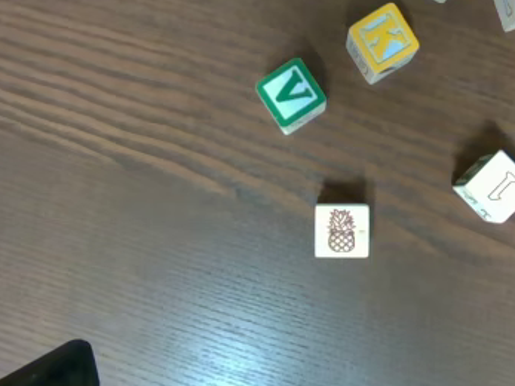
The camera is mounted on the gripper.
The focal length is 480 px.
Q1. Suppose a half-photo thumbnail must include the yellow-topped cube at (383, 42). Which half, right or left, should it show?
A1. Right.

Q2. A graduated filter darkens the photo progressively toward its top edge. Which of the yellow-topped cube at (383, 42) or the pineapple block at (343, 220) gets darkened more?
A2. The yellow-topped cube.

